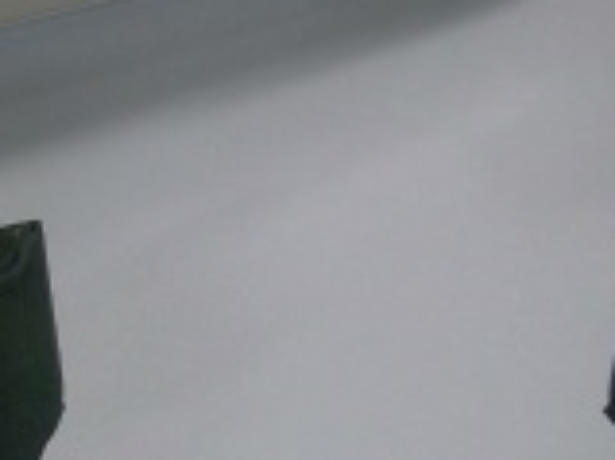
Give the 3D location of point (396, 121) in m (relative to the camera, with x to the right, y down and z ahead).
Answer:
(0.030, -0.037, 0.293)

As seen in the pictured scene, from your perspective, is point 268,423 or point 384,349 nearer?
point 268,423

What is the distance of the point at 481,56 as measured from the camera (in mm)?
328

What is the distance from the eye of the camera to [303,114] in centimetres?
27.9

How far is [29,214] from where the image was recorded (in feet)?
0.734

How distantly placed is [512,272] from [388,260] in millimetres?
45

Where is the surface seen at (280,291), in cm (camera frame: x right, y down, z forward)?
(-0.8, 1.8, 23.8)

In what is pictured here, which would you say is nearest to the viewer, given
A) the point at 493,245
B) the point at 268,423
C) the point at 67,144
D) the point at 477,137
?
the point at 268,423

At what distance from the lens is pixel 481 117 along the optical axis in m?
0.309

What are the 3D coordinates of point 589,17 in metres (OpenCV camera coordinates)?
(0.120, -0.090, 0.368)

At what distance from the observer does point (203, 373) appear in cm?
21.6

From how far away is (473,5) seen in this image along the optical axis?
1.126 feet

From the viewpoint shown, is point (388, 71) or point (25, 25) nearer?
point (25, 25)

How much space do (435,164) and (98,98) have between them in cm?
11.3

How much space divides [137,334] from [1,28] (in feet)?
0.340

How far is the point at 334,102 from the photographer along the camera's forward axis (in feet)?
0.943

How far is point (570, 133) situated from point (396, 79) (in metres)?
0.072

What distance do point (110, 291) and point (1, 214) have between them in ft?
0.117

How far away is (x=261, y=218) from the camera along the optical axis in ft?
0.822

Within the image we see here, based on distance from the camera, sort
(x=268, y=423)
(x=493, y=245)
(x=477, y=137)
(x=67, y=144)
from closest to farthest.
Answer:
(x=268, y=423)
(x=67, y=144)
(x=493, y=245)
(x=477, y=137)

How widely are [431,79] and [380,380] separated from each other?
12.6cm

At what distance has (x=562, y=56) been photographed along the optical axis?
0.346 m

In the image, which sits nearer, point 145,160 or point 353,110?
point 145,160
